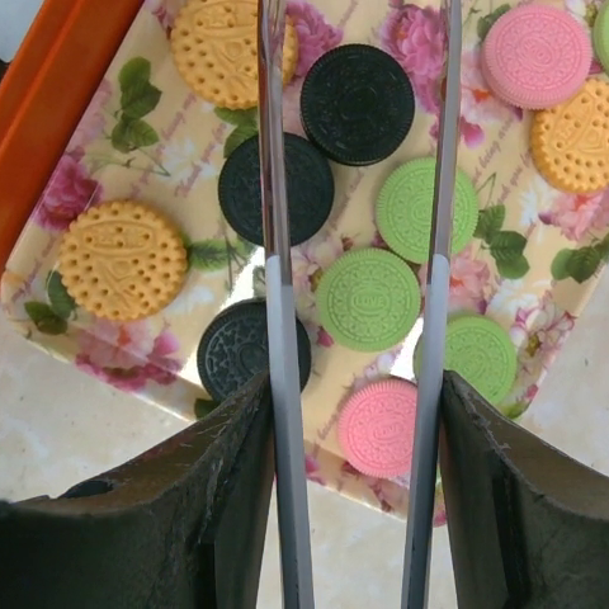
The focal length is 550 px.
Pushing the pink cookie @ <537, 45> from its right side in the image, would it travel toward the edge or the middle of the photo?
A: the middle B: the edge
A
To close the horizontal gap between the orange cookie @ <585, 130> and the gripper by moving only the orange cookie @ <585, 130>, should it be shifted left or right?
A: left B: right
A
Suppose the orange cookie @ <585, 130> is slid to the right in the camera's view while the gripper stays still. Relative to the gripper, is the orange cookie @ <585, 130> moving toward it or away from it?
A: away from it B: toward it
A
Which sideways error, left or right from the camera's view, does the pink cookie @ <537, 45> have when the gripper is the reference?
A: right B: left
A
